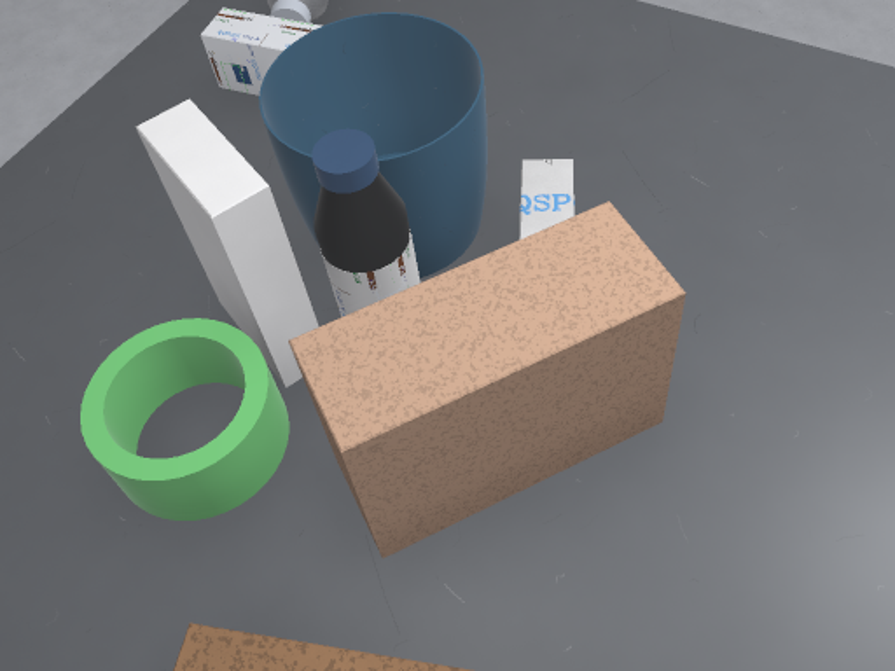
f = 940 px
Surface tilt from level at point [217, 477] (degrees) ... 90
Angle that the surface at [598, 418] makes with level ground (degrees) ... 90
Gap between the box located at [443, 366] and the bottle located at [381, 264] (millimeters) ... 38
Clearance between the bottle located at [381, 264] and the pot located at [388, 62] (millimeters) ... 9
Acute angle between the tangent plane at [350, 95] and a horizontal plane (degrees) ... 87
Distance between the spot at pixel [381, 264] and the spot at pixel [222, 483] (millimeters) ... 140
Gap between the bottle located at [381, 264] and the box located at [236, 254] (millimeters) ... 14
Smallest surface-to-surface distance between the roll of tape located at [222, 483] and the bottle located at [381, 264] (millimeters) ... 49
